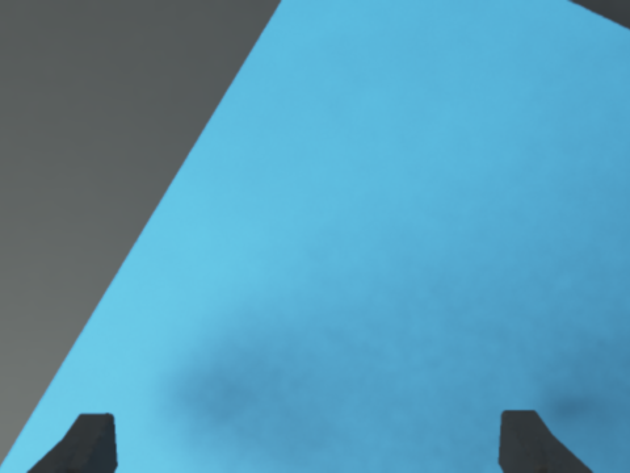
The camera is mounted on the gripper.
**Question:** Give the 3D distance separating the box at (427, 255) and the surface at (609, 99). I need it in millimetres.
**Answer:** Somewhere around 65 millimeters.

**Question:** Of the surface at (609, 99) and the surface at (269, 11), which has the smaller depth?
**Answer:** The surface at (609, 99), I think.

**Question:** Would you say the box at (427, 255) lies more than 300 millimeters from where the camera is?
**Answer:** No

